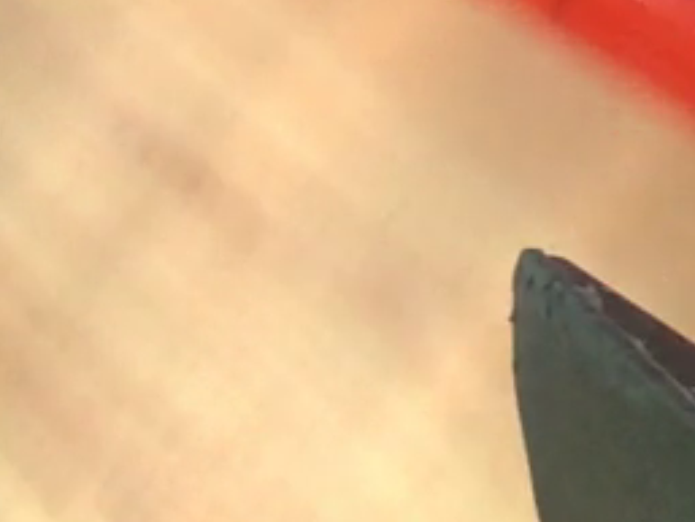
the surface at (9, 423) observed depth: 0.32 m.
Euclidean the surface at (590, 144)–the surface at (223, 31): 0.10 m.
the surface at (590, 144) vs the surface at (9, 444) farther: The surface at (9, 444).
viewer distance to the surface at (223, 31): 0.31 m.
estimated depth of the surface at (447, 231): 0.28 m.
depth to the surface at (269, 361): 0.29 m.
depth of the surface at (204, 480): 0.29 m.
